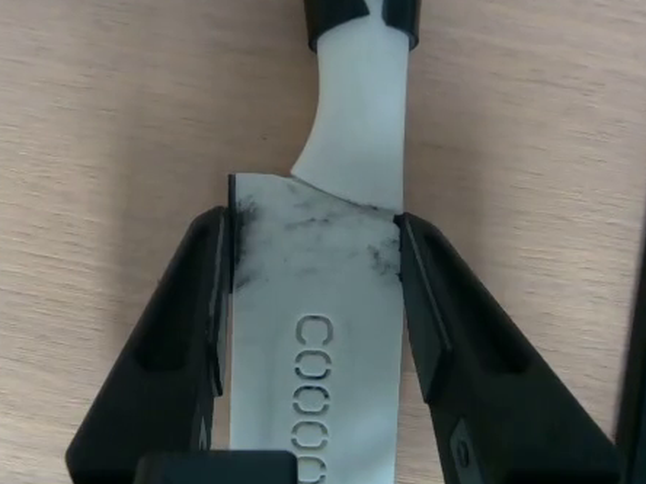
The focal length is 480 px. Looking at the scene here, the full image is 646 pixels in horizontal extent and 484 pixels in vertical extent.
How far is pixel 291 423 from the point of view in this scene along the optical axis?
0.120 meters

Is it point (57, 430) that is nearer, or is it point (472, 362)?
point (472, 362)

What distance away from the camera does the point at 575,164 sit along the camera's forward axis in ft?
0.512

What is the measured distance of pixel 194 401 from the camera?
7.3cm

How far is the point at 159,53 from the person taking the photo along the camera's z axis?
0.464ft

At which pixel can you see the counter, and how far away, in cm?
(77, 154), 13.8 cm

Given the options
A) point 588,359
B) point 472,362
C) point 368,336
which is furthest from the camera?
point 588,359

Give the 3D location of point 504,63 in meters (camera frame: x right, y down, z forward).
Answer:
(0.055, -0.055, 0.153)

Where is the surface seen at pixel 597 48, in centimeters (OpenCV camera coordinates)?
(8.4, -6.0, 15.5)

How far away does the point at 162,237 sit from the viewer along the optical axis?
141mm

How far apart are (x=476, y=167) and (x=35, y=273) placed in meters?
0.138

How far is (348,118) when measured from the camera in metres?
0.120

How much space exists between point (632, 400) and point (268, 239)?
124 millimetres

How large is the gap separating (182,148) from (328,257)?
0.059 m

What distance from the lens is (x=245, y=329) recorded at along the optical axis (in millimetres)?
117

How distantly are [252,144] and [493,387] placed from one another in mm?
96

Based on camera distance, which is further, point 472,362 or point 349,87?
point 349,87

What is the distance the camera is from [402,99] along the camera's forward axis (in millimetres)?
124
